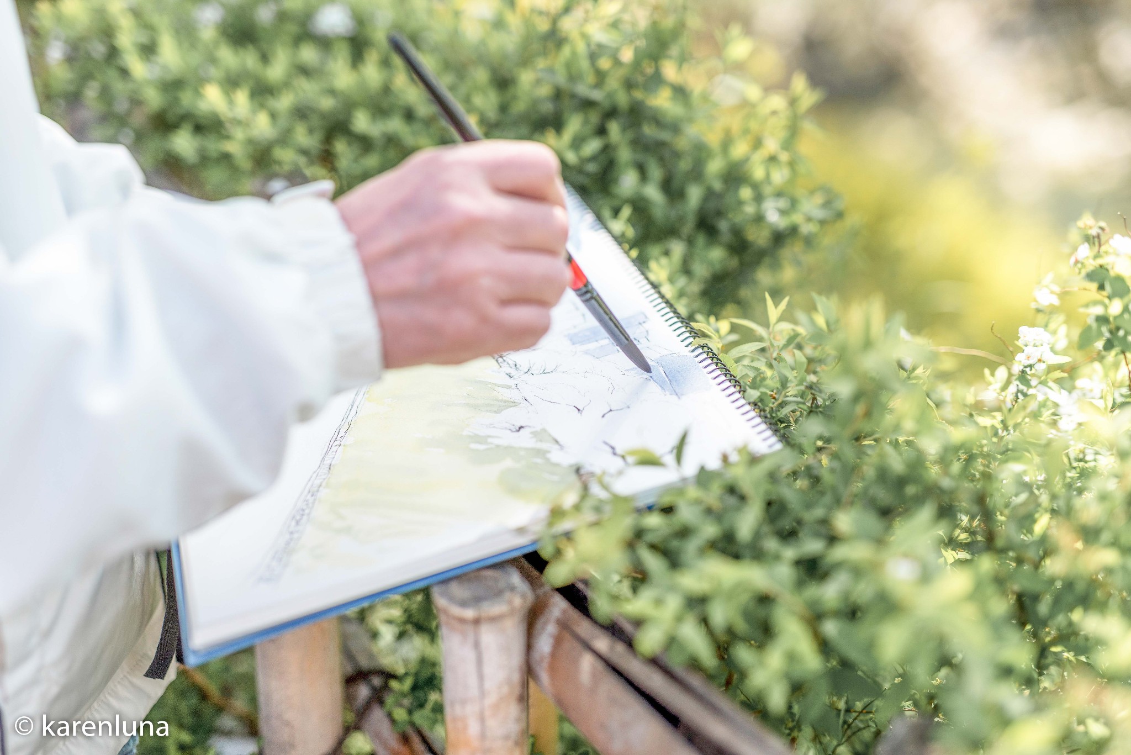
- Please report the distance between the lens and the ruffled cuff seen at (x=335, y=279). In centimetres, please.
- 33.2 cm
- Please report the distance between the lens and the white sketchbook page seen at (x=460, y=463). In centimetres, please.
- 41.2 cm
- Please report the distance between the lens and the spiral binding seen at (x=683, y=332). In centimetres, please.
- 47.4 cm
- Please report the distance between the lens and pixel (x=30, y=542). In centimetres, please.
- 31.5 cm
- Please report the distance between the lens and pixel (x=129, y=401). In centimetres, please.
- 30.4 cm
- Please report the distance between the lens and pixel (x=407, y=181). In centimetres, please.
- 35.2 cm
